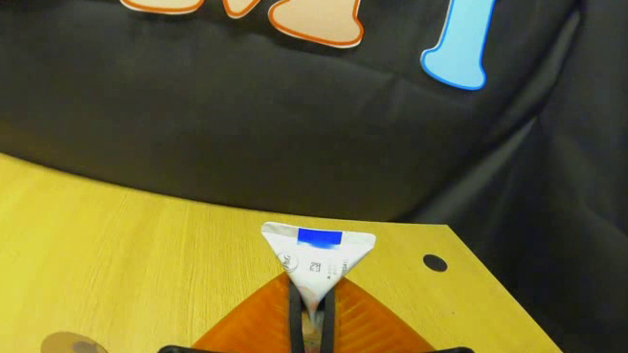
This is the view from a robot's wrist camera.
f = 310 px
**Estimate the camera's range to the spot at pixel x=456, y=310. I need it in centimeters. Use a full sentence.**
In this image, the depth of the spot at pixel x=456, y=310 is roughly 46.3 cm.

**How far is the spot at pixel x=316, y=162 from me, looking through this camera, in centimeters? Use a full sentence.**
The spot at pixel x=316, y=162 is at a depth of 52.4 cm.

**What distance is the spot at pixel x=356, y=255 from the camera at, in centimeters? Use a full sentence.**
The camera sees the spot at pixel x=356, y=255 at a depth of 13.0 cm.

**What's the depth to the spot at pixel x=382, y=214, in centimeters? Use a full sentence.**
The spot at pixel x=382, y=214 appears at a camera distance of 64.7 cm.

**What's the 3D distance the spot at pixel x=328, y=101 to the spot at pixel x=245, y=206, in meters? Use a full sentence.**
The spot at pixel x=245, y=206 lies at a distance from the spot at pixel x=328, y=101 of about 0.262 m.

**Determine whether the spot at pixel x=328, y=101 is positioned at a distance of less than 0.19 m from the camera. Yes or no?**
no

